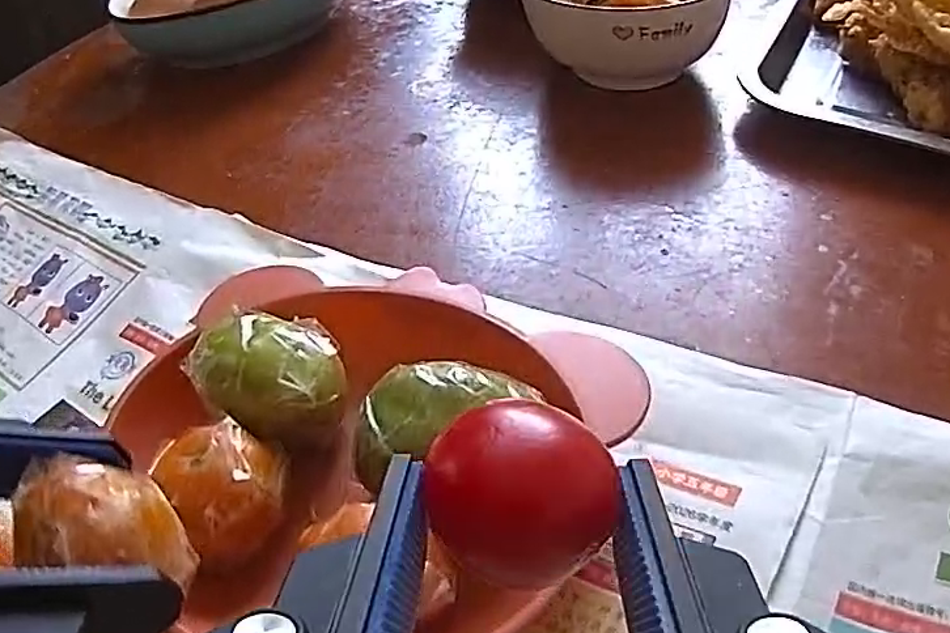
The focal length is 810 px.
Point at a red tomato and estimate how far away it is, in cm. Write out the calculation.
Pixel: (524, 495)
Edges: (456, 418), (580, 562)
Apparent span = √((580 − 456)² + (562 − 418)²) = 190 px
True span ≈ 2.8 cm
Distance from the camera = focal length × true span ÷ apparent span = 810 × 2.8 ÷ 190 = 11.9 cm
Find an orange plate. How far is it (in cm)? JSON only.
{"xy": [378, 328], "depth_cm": 27.2}
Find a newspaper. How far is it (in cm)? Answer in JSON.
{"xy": [29, 281], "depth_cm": 33.5}
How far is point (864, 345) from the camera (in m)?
0.27
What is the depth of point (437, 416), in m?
0.21
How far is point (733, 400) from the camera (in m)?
0.25
